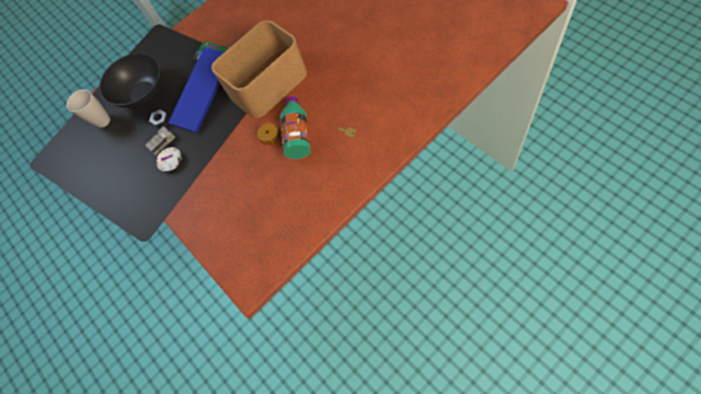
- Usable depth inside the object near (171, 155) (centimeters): 1.0
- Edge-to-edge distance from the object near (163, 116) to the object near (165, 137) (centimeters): 1.6
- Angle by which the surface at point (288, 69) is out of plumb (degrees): 0
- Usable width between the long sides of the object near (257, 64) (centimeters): 11.3
